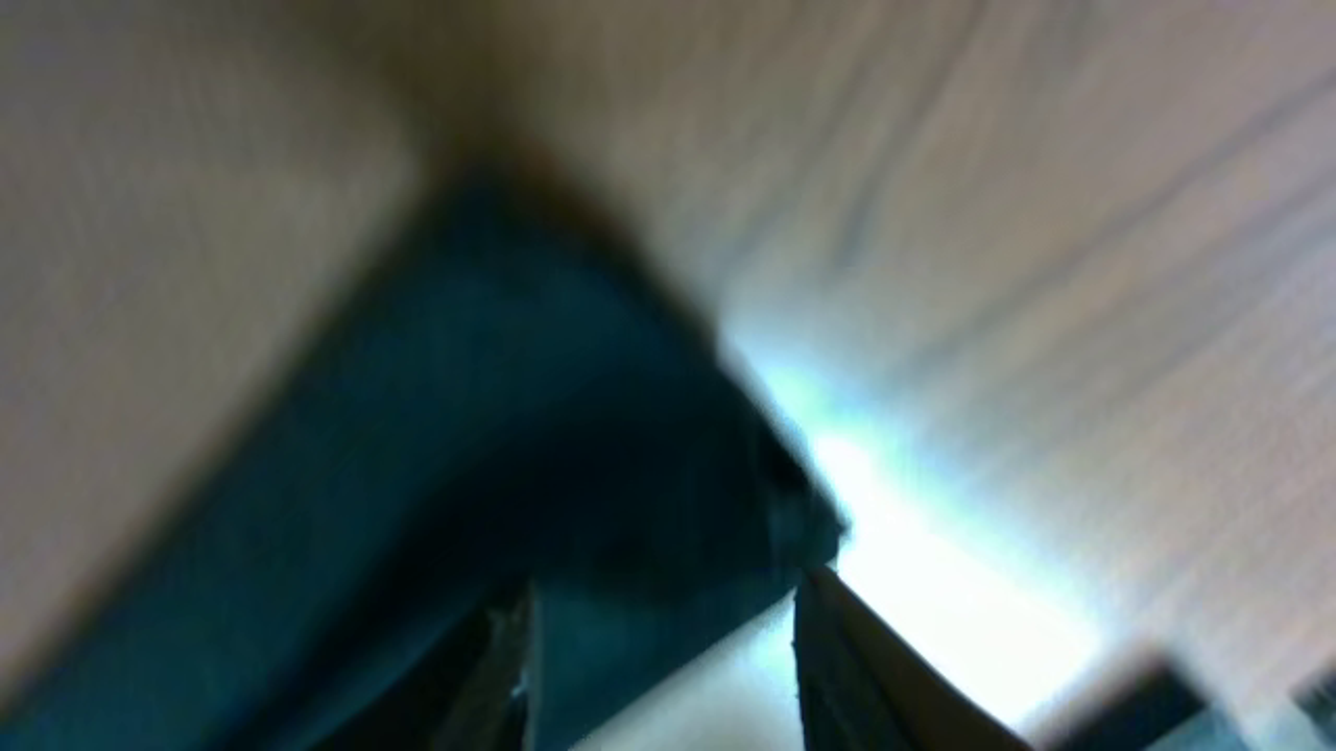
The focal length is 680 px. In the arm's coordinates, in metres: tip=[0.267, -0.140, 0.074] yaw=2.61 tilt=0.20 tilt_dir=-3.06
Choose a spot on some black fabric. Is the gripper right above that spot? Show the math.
Black fabric: at (508, 439)
Where the gripper would land: (609, 403)
Error right in the picture ≈ -0.026 m
Error up in the picture ≈ -0.009 m
Picture right, in the arm's axes = (cos(yaw), sin(yaw)) = (cos(2.61), sin(2.61)) = (-0.862, 0.507)
Picture up, in the arm's axes = (-sin(yaw), cos(yaw)) = (-0.507, -0.862)
Move = error right · picture right + error up · picture up = -0.026 · (-0.862, 0.507) + (-0.009) · (-0.507, -0.862) = (0.027, -0.005) m
Target = tip + move = (0.267, -0.140) + (0.027, -0.005) = (0.294, -0.145) m
Distance to move = √(0.027² + (-0.005)²) = 0.027 m
Lined up (within 0.02 m)? 0.027 ≥ 0.02, so no
